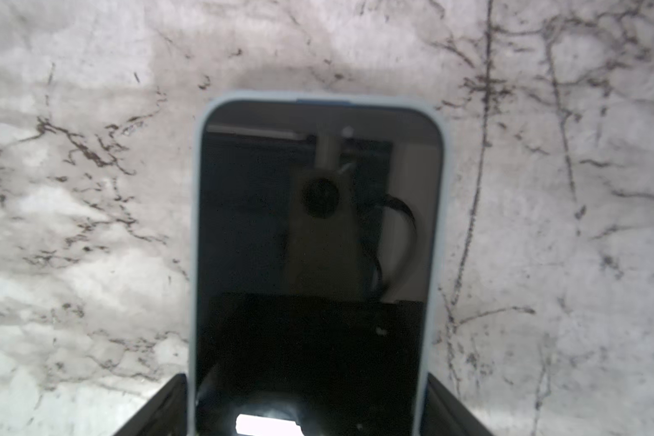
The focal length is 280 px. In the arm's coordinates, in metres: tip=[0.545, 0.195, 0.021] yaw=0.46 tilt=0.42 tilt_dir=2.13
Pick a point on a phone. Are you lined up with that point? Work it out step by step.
Phone: at (345, 357)
Where the gripper would land: (301, 390)
Error right in the picture ≈ 0.014 m
Error up in the picture ≈ 0.014 m
Picture right, in the arm's axes = (cos(yaw), sin(yaw)) = (cos(0.46), sin(0.46)) = (0.896, 0.444)
Picture up, in the arm's axes = (-sin(yaw), cos(yaw)) = (-0.444, 0.896)
Move = error right · picture right + error up · picture up = 0.014 · (0.896, 0.444) + 0.014 · (-0.444, 0.896) = (0.006, 0.019) m
Target = tip + move = (0.545, 0.195) + (0.006, 0.019) = (0.551, 0.214) m
Distance to move = √(0.006² + 0.019²) = 0.01992 m
Lined up (within 0.02 m)? 0.01992 < 0.02, so yes
